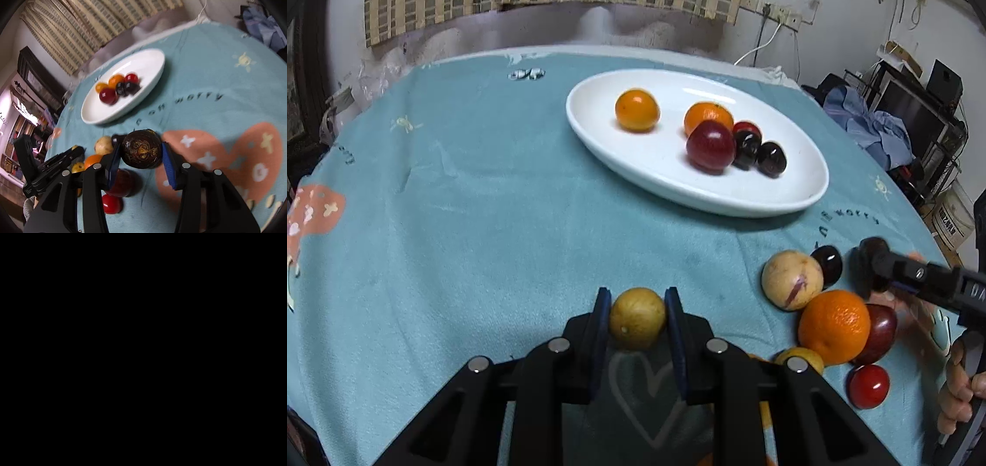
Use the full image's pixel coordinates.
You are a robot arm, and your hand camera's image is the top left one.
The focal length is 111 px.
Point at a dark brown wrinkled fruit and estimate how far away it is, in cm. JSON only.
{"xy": [142, 148], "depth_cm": 10.8}
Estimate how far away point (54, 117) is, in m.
1.54
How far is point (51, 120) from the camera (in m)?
1.51
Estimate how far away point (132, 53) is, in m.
0.41
